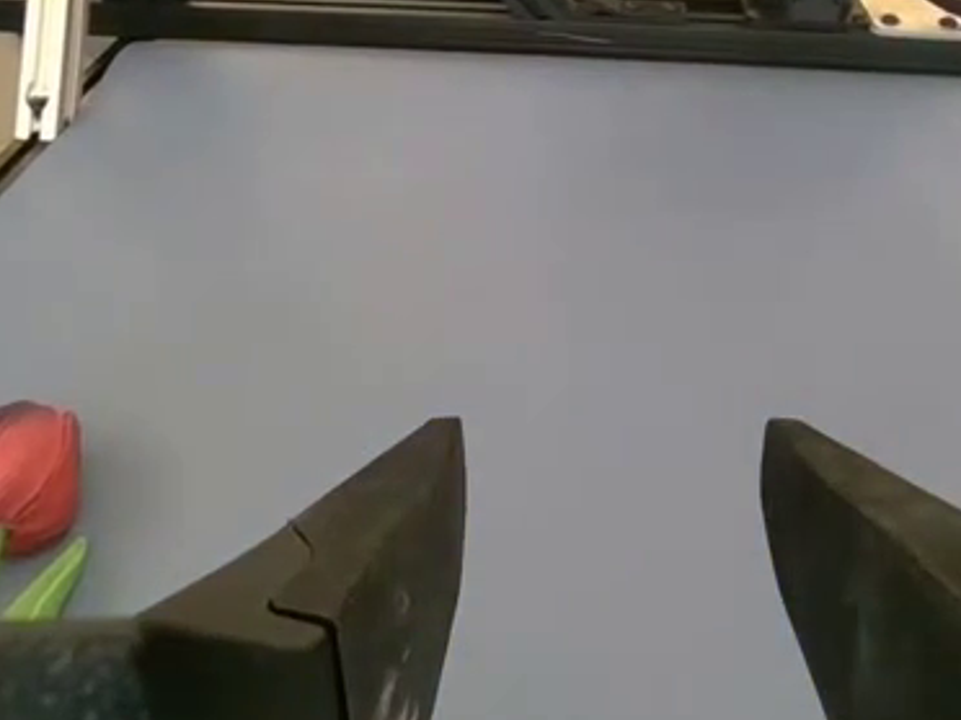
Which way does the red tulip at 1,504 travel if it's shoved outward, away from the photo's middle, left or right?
left
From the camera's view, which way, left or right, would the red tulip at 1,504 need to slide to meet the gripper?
right
